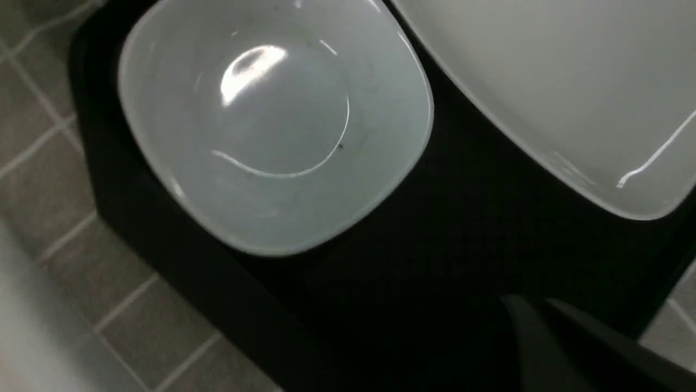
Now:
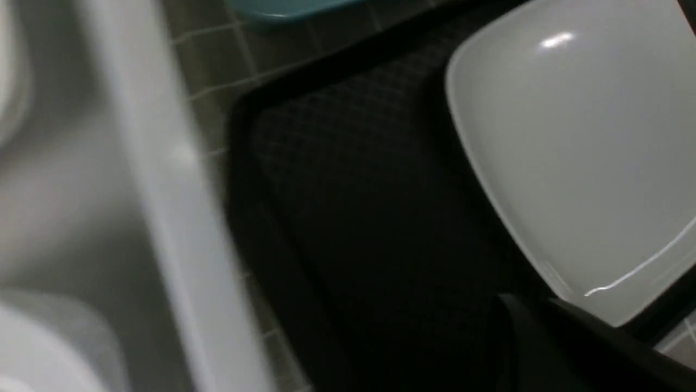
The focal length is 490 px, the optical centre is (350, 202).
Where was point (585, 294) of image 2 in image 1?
[617, 185]
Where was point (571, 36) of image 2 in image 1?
out of view
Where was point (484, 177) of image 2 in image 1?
[466, 62]
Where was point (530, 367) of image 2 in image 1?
on the gripper
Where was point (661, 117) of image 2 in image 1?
out of view
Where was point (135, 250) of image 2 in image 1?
[37, 248]
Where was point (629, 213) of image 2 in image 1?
[661, 69]
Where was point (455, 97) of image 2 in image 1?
out of view
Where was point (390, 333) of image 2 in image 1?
[382, 280]
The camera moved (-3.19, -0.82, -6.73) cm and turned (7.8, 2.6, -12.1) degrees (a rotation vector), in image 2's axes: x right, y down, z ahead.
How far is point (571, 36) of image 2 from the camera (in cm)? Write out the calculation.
Match in image 1: out of view, so can't triangulate
Depth ≈ 37.7 cm
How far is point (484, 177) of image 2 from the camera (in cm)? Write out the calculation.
Match in image 1: (466, 62)
Lens distortion: small
Without the rotation = (466, 62) rotated by (-7.8, -2.6, 12.1) degrees = (459, 156)
Parallax in x = 459 - 484 = -25 px
Pixels from centre = 459 - 350 = 109 px
Depth = (focal length × move right - pixels from centre × move ahead) / parallax = (490 × (-3.19) - 109 × (-6.73)) / (-25) = (-1563.1 - (-733.57)) / (-25) = -829.53 / (-25) = 33.2 cm
